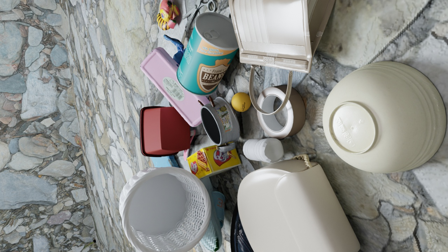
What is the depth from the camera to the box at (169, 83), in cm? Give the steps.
Opposite edges: (145, 57), (201, 122)
Actual size parallel to the image plane ≈ 21.1 cm
Size in pixels = √((201 - 145)² + (122 - 57)²) = 86 px
Focal length ≈ 320 px
Distance = focal length · actual size / size in pixels = 320 · 21.1 / 86 = 78.5 cm
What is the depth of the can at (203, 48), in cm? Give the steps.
Opposite edges: (224, 15), (195, 94)
Actual size parallel to the image plane ≈ 17.6 cm
Size in pixels = √((224 - 195)² + (94 - 15)²) = 84 px
Distance = focal length · actual size / size in pixels = 320 · 17.6 / 84 = 67.0 cm
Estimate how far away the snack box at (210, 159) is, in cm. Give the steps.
Opposite edges: (189, 168), (237, 152)
Actual size parallel to the image plane ≈ 12.0 cm
Size in pixels = √((237 - 189)² + (168 - 152)²) = 51 px
Distance = focal length · actual size / size in pixels = 320 · 12.0 / 51 = 75.3 cm
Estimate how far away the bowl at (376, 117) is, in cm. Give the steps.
Opposite edges: (322, 117), (446, 117)
Actual size parallel to the image plane ≈ 16.0 cm
Size in pixels = 446 - 322 = 124 px
Distance = focal length · actual size / size in pixels = 320 · 16.0 / 124 = 41.3 cm
